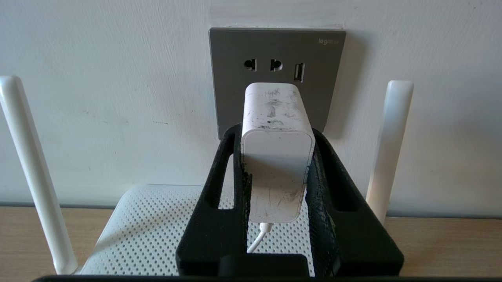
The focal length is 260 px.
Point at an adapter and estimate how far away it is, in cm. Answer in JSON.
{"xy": [274, 156], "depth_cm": 10.2}
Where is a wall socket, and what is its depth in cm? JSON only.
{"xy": [235, 94], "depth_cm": 19.7}
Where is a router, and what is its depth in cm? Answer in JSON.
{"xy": [156, 223], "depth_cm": 24.0}
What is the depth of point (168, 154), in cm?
24.9
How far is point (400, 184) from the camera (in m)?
0.256
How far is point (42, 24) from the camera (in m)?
0.180
